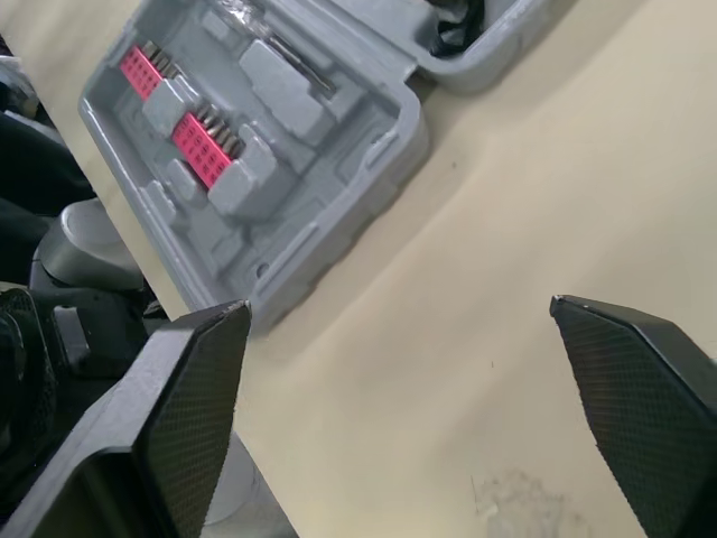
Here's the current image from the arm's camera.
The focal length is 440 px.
**Verify: the point at (576, 303) has smaller depth from the camera than the point at (487, 244).
A: No B: Yes**
B

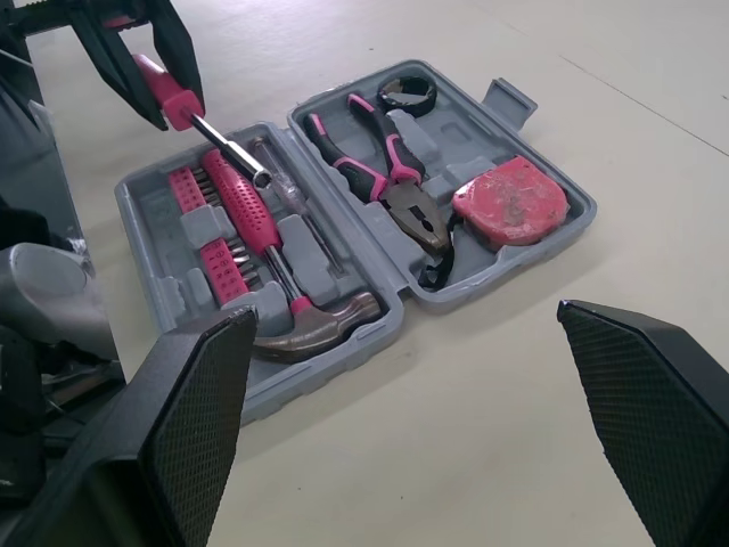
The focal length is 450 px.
**Verify: the point at (648, 452) has smaller depth from the camera than the point at (278, 174).
A: Yes B: No**
A

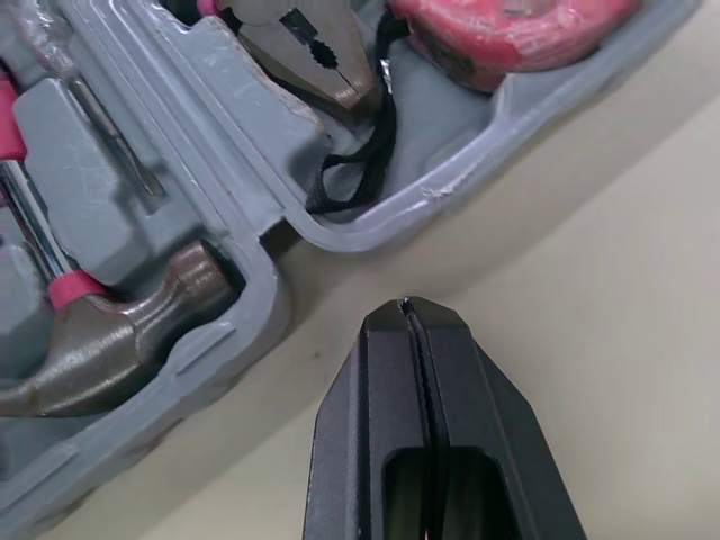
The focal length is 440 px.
**Verify: the point at (78, 92) has smaller depth from the camera than the point at (651, 296).
A: Yes B: No**
B

